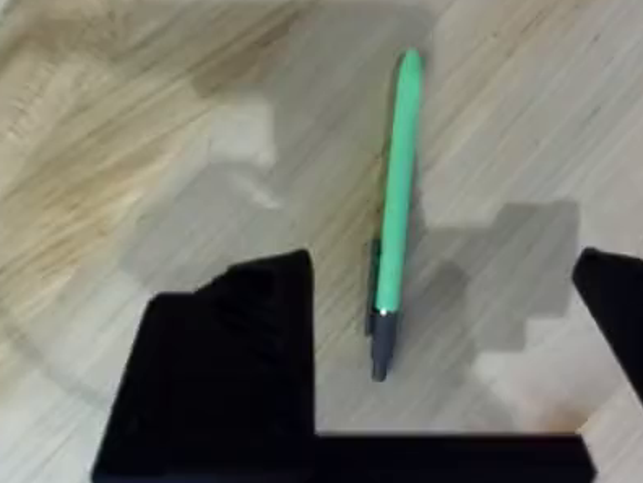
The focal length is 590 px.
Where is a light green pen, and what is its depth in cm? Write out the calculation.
Position in the image: (388, 246)
Opposite edges: (374, 377), (410, 49)
Span in pixels = √((410 - 374)² + (377 - 49)²) = 330 px
True span ≈ 14.5 cm
Depth = focal length × true span / span in pixels = 590 × 14.5 / 330 = 25.9 cm
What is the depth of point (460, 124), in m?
0.262
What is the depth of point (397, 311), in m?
0.263
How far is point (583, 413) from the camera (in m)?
0.286
